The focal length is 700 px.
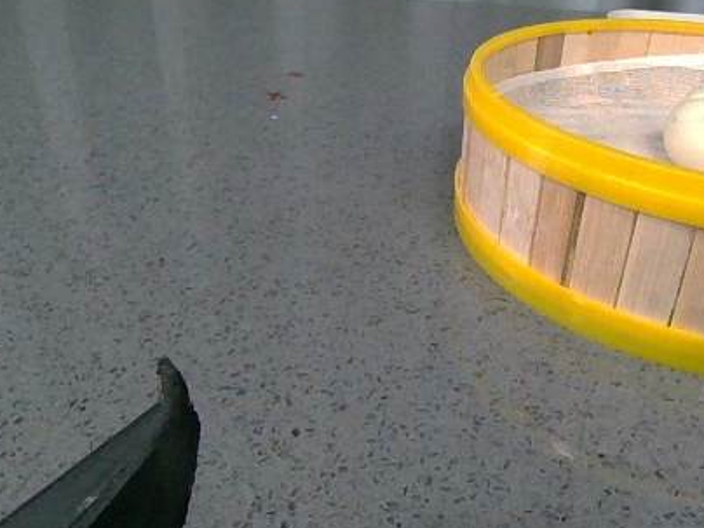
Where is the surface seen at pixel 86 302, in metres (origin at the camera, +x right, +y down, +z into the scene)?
(-0.093, 0.014, 0.256)

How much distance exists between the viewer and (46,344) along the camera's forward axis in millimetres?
236

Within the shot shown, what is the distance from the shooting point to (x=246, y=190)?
0.33m

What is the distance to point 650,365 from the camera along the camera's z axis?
221mm

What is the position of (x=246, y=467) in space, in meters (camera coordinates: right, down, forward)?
(-0.028, 0.055, 0.189)

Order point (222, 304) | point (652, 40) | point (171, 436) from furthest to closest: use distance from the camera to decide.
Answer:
point (652, 40)
point (222, 304)
point (171, 436)

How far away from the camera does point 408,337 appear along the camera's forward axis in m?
0.24

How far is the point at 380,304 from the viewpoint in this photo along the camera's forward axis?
0.25m

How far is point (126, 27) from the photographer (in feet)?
1.98

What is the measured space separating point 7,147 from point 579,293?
30.1cm

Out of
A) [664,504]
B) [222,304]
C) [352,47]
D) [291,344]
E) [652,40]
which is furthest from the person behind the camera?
[352,47]

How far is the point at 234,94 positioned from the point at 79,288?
0.730 ft

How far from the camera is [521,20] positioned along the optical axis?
2.208 feet

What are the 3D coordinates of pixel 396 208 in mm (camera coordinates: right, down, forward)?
(21, -25, 317)

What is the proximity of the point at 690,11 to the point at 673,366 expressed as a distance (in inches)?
24.11

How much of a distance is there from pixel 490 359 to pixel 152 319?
11.7 cm

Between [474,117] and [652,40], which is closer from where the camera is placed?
[474,117]

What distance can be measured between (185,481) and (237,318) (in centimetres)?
15.3

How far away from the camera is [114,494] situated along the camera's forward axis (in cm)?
7.8

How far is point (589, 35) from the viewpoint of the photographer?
0.35m

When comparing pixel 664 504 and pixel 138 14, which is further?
pixel 138 14

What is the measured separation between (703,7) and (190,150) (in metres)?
0.58

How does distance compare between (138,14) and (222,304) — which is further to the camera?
(138,14)
